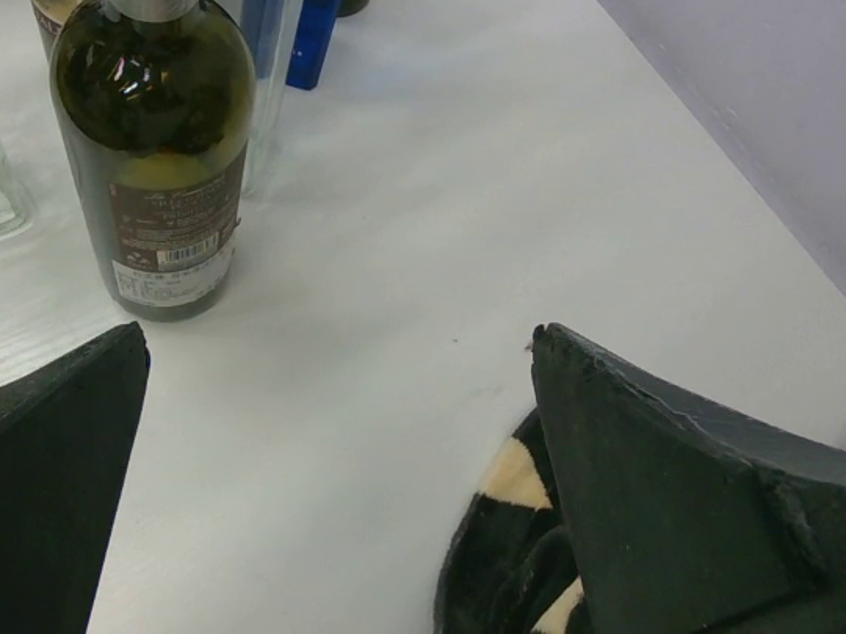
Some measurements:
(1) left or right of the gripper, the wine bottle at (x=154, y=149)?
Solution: Left.
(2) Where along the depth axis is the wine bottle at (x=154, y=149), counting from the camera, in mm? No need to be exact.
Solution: 236 mm.
